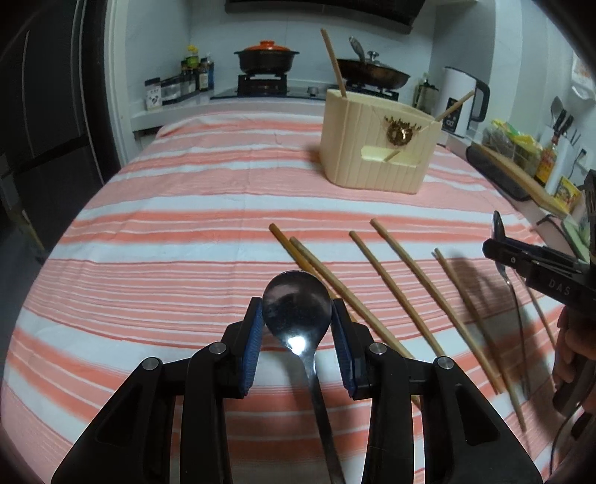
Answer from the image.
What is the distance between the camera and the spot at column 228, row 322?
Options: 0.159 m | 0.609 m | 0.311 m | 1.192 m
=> 0.159 m
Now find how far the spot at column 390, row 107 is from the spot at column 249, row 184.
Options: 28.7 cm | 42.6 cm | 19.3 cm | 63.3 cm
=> 28.7 cm
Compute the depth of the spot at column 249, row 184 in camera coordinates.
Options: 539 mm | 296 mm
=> 296 mm
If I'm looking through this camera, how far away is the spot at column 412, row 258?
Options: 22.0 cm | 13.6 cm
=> 22.0 cm
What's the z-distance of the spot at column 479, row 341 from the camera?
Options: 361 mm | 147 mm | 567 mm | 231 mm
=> 147 mm
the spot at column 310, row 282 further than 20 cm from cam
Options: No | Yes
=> No
